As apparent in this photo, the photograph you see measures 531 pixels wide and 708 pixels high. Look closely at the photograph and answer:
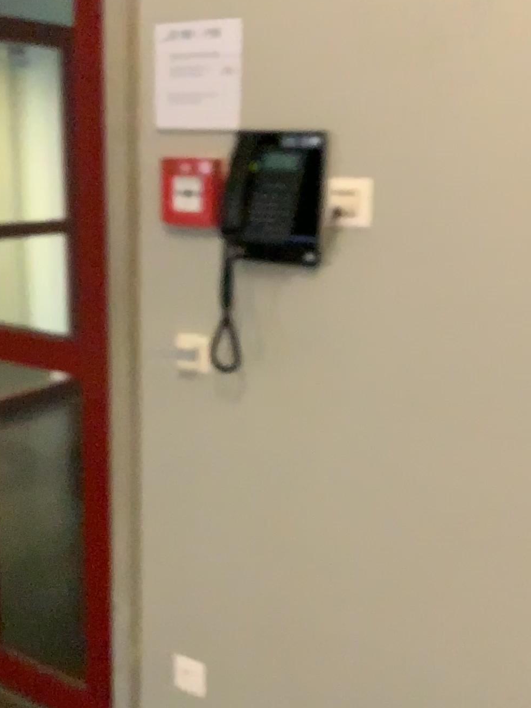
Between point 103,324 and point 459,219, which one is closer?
point 459,219

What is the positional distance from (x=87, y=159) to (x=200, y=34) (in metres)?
0.38

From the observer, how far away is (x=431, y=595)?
1714 mm

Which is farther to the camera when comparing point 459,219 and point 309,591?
point 309,591

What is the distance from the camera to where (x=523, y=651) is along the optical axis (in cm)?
163

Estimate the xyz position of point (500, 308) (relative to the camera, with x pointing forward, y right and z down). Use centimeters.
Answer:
(154, 40, -8)

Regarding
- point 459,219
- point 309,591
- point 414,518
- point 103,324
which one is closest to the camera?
point 459,219

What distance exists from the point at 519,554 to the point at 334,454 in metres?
0.40

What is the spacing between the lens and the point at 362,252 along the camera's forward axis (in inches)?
65.2

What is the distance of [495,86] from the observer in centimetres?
147

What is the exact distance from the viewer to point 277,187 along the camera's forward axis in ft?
5.30

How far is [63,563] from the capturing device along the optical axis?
3388 millimetres

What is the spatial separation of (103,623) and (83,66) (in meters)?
1.33

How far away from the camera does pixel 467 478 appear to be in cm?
163

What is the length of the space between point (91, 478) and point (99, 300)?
438 millimetres

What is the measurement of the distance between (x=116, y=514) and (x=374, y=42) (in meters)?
1.20

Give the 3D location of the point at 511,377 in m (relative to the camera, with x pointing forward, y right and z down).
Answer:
(1.55, 0.43, 0.04)

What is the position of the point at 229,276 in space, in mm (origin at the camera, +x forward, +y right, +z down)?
(1819, -76, -160)

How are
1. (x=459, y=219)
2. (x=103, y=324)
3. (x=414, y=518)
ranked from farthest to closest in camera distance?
(x=103, y=324)
(x=414, y=518)
(x=459, y=219)

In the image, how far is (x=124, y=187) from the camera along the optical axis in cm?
190

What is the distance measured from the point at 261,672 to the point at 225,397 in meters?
0.64

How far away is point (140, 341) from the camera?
77.2 inches
